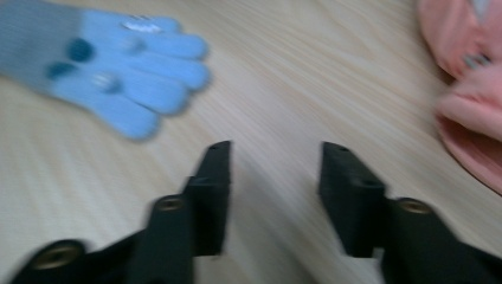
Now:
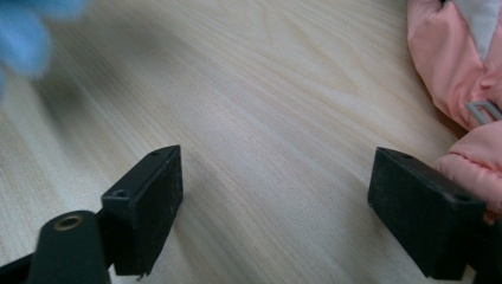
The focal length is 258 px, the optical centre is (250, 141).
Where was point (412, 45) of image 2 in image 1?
[421, 16]
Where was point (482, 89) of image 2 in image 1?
[477, 46]
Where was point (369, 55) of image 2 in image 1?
[383, 27]
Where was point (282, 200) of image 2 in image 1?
[310, 138]
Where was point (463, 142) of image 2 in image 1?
[458, 86]
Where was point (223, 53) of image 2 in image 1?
[256, 25]
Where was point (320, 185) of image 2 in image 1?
[341, 127]
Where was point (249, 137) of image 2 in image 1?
[282, 91]
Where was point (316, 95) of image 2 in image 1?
[337, 59]
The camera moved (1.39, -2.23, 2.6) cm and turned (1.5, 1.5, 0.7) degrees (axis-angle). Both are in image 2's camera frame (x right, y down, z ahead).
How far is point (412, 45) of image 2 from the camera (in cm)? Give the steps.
Same point in image 1: (421, 16)
Lens distortion: small
With the camera's turn undone = (421, 16) rotated by (-1.5, -1.5, -0.7) degrees = (408, 24)
Parallax in y = 24 - 45 = -21 px
Pixels from centre = 24 - 141 = -117 px
Depth = (focal length * move down - pixels from centre * move ahead) / parallax = (258 * (-2.23) - (-117) * 2.6) / (-21) = (-575.34 - (-304.2)) / (-21) = -271.14 / (-21) = 12.9 cm
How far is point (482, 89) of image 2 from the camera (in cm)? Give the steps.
Same point in image 1: (477, 46)
Lens distortion: small
With the camera's turn undone = (477, 46) rotated by (-1.5, -1.5, -0.7) degrees = (462, 53)
Parallax in y = 53 - 89 = -36 px
Pixels from centre = 53 - 141 = -88 px
Depth = (focal length * move down - pixels from centre * move ahead) / parallax = (258 * (-2.23) - (-88) * 2.6) / (-36) = (-575.34 - (-228.8)) / (-36) = -346.54 / (-36) = 9.6 cm
